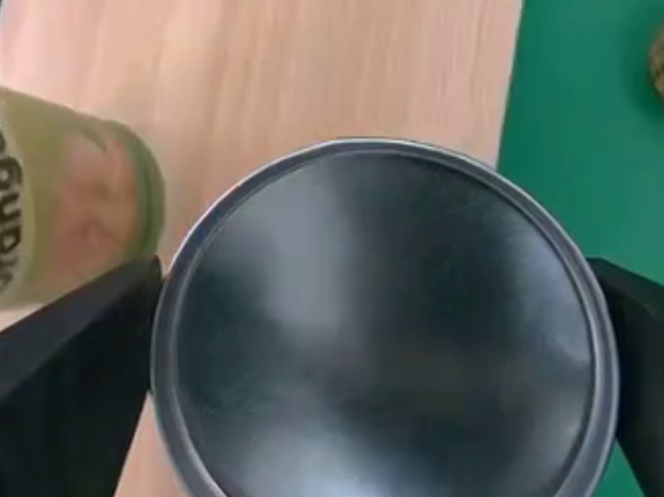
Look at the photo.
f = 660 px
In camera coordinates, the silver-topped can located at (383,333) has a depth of 0.096 m.
